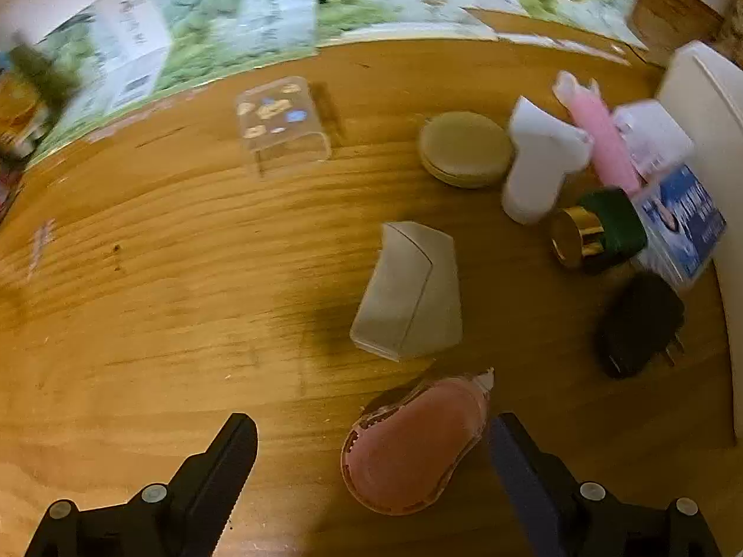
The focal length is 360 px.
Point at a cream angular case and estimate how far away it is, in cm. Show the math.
Position in the image: (409, 295)
Edge pixels: (397, 360), (438, 230)
Apparent size = √((438 − 397)² + (360 − 230)²) = 136 px
Physical size ≈ 6.0 cm
Distance = focal length × physical size ÷ apparent size = 360 × 6.0 ÷ 136 = 15.9 cm
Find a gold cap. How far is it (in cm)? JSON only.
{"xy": [597, 229], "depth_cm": 14.4}
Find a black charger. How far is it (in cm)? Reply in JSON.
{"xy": [639, 323], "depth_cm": 14.5}
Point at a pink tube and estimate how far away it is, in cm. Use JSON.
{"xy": [601, 128], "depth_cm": 17.3}
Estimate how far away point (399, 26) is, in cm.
23.1
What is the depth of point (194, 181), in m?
0.202
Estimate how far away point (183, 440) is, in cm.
16.5
